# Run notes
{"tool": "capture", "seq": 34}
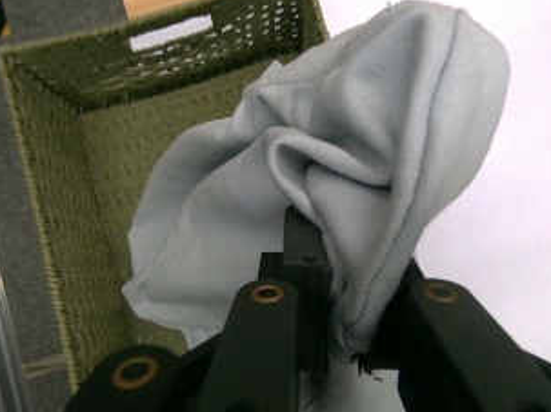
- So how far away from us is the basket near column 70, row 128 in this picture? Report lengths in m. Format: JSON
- {"estimate_m": 0.403}
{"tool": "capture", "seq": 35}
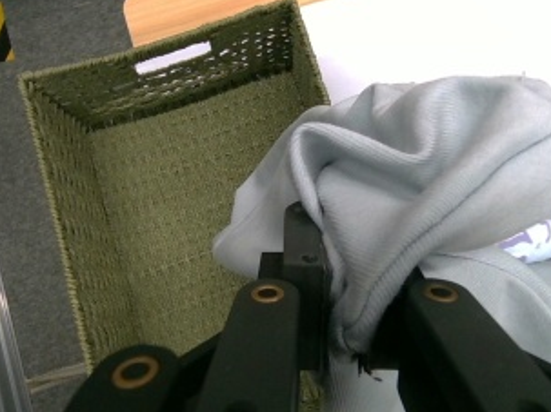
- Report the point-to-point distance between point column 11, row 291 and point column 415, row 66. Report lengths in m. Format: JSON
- {"estimate_m": 1.211}
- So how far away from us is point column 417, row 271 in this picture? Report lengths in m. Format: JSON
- {"estimate_m": 0.083}
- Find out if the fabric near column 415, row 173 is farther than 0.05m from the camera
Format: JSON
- {"estimate": true}
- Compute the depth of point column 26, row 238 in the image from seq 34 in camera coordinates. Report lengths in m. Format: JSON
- {"estimate_m": 1.128}
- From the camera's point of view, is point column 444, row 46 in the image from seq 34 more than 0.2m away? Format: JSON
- {"estimate": false}
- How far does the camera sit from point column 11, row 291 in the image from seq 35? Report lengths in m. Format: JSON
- {"estimate_m": 1.144}
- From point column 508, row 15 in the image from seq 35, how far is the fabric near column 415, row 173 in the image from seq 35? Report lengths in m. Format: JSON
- {"estimate_m": 0.521}
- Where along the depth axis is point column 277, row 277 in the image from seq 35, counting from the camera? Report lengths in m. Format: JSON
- {"estimate_m": 0.088}
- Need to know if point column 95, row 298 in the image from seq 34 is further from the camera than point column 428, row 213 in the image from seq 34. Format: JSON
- {"estimate": true}
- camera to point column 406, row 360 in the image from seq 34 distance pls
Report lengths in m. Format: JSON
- {"estimate_m": 0.074}
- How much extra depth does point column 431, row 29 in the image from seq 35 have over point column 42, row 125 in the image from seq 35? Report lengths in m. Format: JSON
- {"estimate_m": 0.110}
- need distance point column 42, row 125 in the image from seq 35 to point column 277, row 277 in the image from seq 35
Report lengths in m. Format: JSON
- {"estimate_m": 0.359}
